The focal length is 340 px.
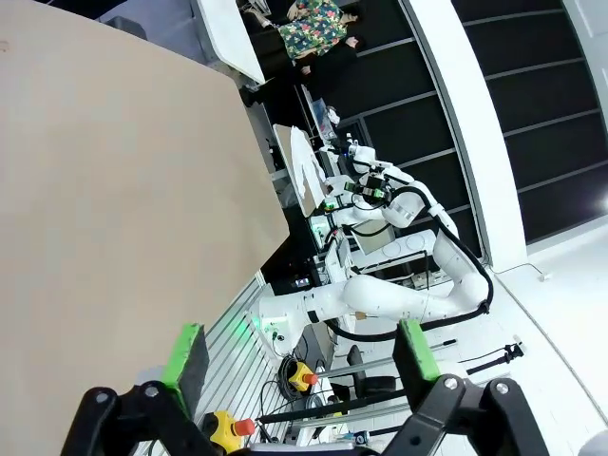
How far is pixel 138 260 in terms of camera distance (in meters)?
0.457

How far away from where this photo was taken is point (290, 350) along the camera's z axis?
110.2 centimetres

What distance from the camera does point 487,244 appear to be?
13.536 feet

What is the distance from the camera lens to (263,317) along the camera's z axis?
106.5 cm

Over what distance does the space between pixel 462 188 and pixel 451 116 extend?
0.990 meters

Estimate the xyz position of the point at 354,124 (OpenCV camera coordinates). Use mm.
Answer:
(676, -1427, 4339)

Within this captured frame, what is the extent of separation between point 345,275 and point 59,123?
2.303 meters

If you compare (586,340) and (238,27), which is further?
(586,340)

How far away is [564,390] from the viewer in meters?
1.801

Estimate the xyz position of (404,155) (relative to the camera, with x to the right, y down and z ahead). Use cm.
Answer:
(132.9, -103.3, 433.3)

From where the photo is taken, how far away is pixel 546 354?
226.0cm

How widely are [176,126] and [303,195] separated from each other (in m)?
1.444

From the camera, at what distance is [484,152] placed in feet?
12.513

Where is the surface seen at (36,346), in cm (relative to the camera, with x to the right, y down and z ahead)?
(-26.6, 11.2, 25.8)

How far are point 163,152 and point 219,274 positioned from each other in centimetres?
26.1

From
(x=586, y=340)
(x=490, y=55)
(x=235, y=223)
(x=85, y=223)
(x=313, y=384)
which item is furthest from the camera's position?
(x=490, y=55)

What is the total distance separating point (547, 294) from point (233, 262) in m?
3.625

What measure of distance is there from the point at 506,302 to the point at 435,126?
2349 millimetres

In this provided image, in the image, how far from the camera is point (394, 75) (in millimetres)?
4008

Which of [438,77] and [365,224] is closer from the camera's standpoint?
[365,224]

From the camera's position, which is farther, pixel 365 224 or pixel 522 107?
pixel 522 107

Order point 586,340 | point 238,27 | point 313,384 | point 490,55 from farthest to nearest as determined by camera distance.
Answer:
point 490,55 > point 586,340 > point 238,27 > point 313,384

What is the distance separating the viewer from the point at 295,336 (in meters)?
1.084
